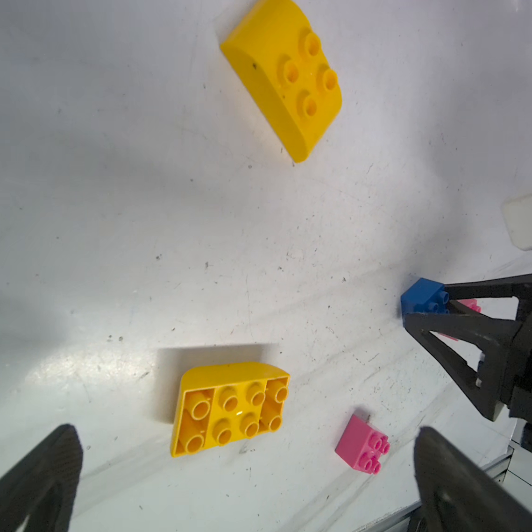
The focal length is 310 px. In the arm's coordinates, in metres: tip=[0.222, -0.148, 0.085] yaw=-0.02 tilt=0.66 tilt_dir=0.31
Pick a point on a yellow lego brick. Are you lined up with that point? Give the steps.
Yellow lego brick: at (232, 397)
Where the gripper would land if lowered straight down: (162, 342)
Gap right in the picture ≈ 0.025 m
Gap up in the picture ≈ -0.027 m
Picture right, in the arm's axes = (cos(yaw), sin(yaw)) = (cos(-0.02), sin(-0.02)) = (1.000, -0.020)
Picture up, in the arm's axes = (-sin(yaw), cos(yaw)) = (0.020, 1.000)
Move = gap right * picture right + gap up * picture up = 0.025 * (1.000, -0.020) + (-0.027) * (0.020, 1.000) = (0.024, -0.028) m
Goal = tip + move = (0.222, -0.148) + (0.024, -0.028) = (0.246, -0.176) m
Distance to move = sqrt(0.024^2 + (-0.028)^2) = 0.037 m
Lined up (within 0.02 m)? 0.037 >= 0.02, so no
